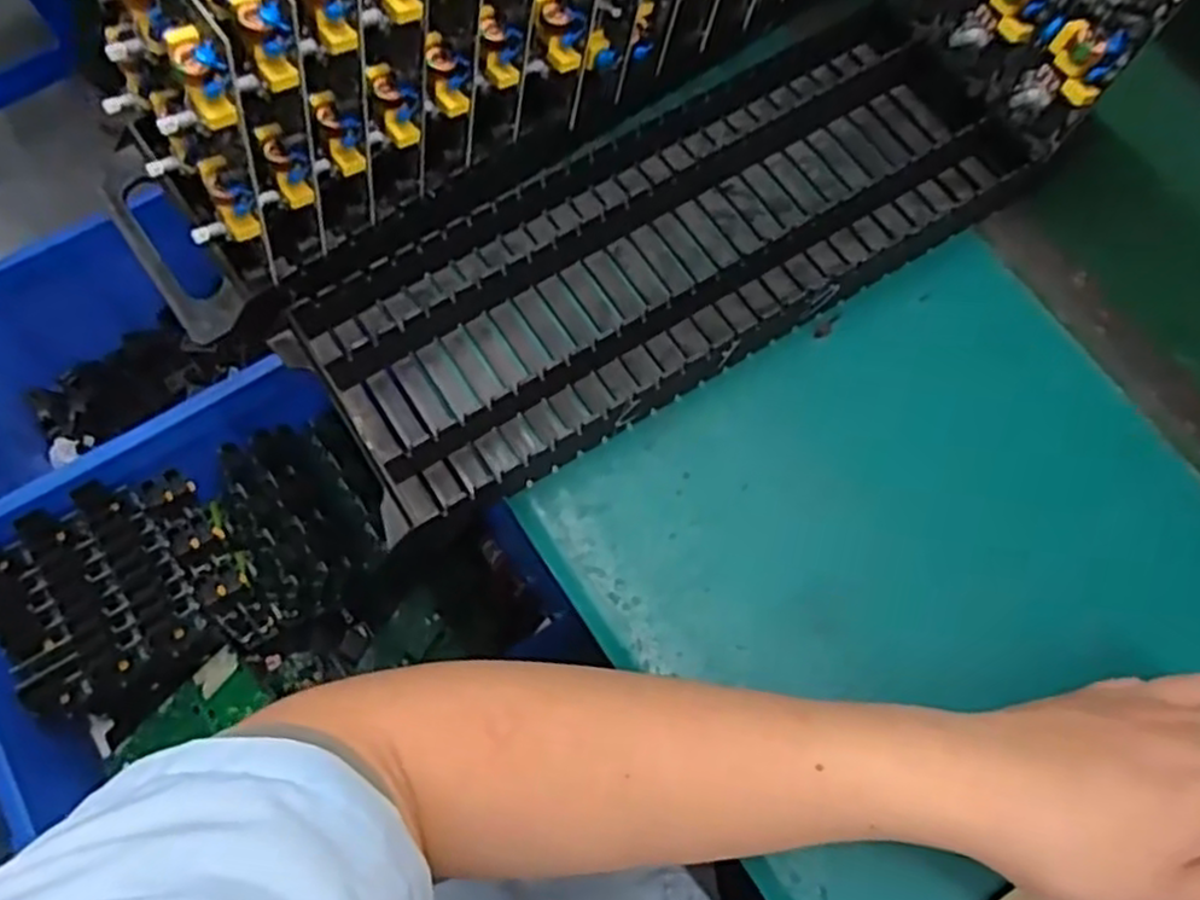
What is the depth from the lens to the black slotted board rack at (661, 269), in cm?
45.9
